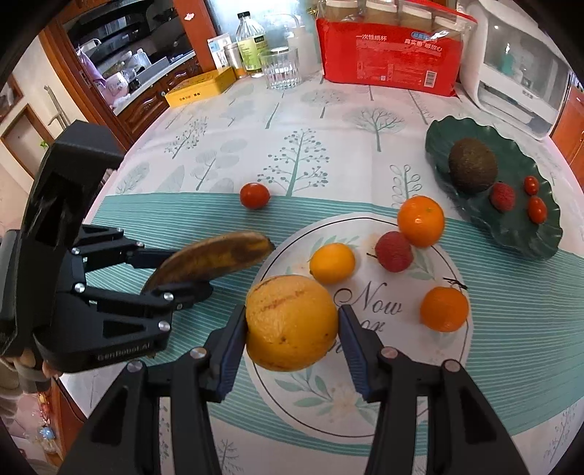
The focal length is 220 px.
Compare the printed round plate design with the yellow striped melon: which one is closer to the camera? the yellow striped melon
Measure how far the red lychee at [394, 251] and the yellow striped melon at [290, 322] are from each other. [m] 0.107 m
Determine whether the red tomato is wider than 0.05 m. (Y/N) N
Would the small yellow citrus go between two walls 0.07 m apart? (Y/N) Y
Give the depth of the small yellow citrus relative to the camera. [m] 0.166 m
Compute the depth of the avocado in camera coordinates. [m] 0.158 m
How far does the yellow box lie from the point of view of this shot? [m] 0.409 m
